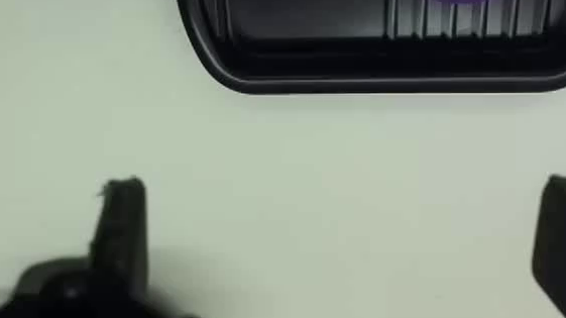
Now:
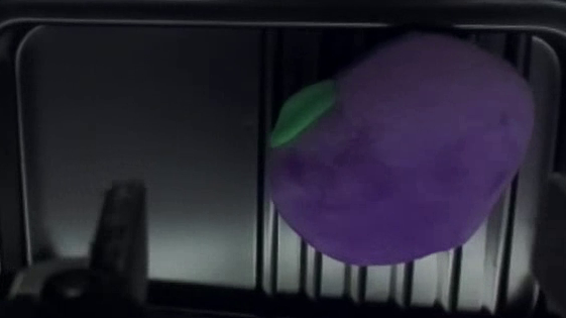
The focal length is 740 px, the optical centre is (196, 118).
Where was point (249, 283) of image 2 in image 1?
[379, 32]
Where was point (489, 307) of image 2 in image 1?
[537, 31]
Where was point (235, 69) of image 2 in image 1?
out of view
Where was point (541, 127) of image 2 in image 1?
out of view
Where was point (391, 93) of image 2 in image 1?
out of view
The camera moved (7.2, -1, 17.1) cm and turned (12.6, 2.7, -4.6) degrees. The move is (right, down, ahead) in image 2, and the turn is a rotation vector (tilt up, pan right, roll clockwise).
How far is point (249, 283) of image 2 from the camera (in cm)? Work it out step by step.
In image 1: (379, 32)
Lens distortion: small
Without the rotation = (379, 32) rotated by (-12.6, -2.7, 4.6) degrees = (342, 209)
Parallax in x = 342 - 249 = 93 px
Pixels from centre = 342 - 196 = 146 px
Depth = (focal length * move right - pixels from centre * move ahead) / parallax = (740 * 7.2 - 146 * 17.1) / 93 = (5328 - 2496.6) / 93 = 2831.4 / 93 = 30.4 cm
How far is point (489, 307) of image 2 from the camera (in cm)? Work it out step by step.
In image 1: (537, 31)
Lens distortion: small
Without the rotation = (537, 31) rotated by (-12.6, -2.7, 4.6) degrees = (496, 220)
Parallax in y = 220 - 307 = -87 px
Pixels from centre = 220 - 118 = 102 px
Depth = (focal length * move down - pixels from centre * move ahead) / parallax = (740 * (-1) - 102 * 17.1) / (-87) = (-740 - 1744.2) / (-87) = -2484.2 / (-87) = 28.6 cm
